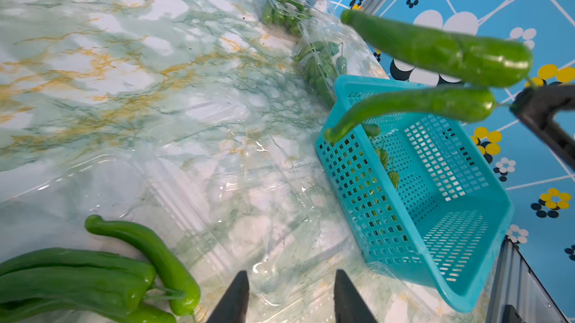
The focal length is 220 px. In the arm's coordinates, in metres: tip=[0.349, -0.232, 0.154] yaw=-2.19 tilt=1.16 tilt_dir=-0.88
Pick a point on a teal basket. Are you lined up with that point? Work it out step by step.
Teal basket: at (429, 227)
Where the gripper would land if lowered straight down: (203, 305)
Gap right in the image ≈ 0.369 m
Gap up in the image ≈ 0.122 m
Image right, in the arm's axes = (cos(yaw), sin(yaw)) = (cos(-2.19), sin(-2.19)) = (-0.580, -0.814)
Image up, in the arm's axes = (-sin(yaw), cos(yaw)) = (0.814, -0.580)
Move = gap right · image right + gap up · image up = 0.369 · (-0.580, -0.814) + 0.122 · (0.814, -0.580) = (-0.115, -0.371) m
New position = tip + move = (0.349, -0.232) + (-0.115, -0.371) = (0.234, -0.603) m
Distance to move = √((-0.115)² + (-0.371)²) = 0.388 m
Lined up (within 0.02 m)? 0.388 ≥ 0.02, so no
